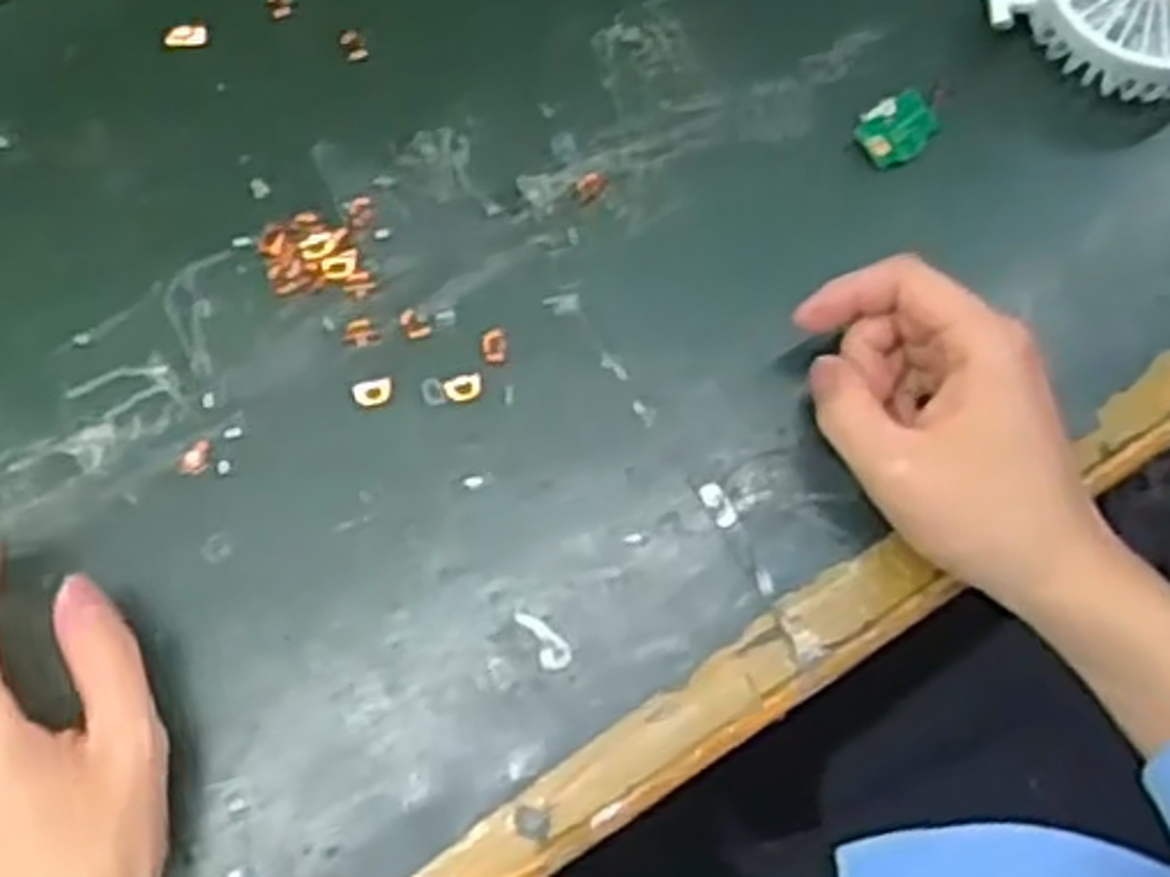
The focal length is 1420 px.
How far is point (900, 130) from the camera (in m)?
0.553
